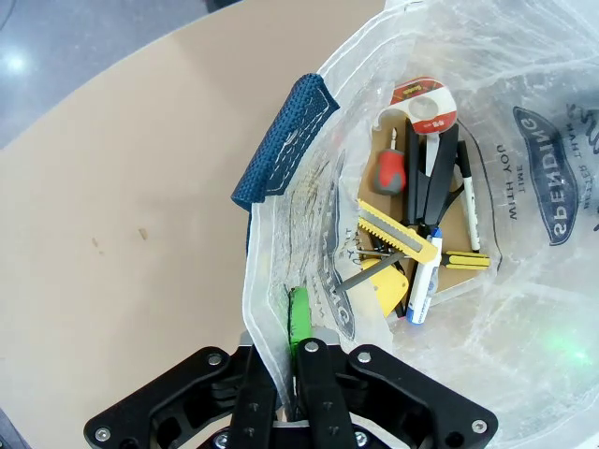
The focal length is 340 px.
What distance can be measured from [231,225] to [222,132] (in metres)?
0.10

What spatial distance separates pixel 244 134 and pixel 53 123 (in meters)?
0.23

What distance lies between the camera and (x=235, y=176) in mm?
339

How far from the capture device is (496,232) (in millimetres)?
342

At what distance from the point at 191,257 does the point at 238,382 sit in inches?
10.11

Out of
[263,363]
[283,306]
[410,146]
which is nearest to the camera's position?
[263,363]

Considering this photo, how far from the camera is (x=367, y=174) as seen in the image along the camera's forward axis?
34.4 centimetres

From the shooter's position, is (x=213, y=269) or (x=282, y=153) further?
(x=213, y=269)

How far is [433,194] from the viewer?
31.3 cm

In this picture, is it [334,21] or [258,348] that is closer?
[258,348]

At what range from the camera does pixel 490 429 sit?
6.7cm

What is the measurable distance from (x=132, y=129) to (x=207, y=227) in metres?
0.14

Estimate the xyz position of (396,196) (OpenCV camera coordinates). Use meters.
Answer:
(0.101, -0.034, 0.342)

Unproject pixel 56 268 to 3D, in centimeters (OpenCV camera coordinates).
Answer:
(-27.7, 4.5, 31.7)

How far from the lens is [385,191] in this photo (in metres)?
0.33

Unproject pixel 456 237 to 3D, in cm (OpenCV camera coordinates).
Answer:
(18.5, 0.9, 37.1)

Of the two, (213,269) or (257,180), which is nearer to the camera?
(257,180)

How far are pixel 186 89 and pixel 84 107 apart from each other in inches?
4.87

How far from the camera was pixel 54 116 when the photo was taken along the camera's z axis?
30.7 centimetres

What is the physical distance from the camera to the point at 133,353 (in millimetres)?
332

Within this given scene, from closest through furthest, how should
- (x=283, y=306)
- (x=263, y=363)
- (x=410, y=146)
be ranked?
1. (x=263, y=363)
2. (x=283, y=306)
3. (x=410, y=146)

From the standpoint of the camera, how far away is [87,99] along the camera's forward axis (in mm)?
312

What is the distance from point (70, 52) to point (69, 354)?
1399 millimetres
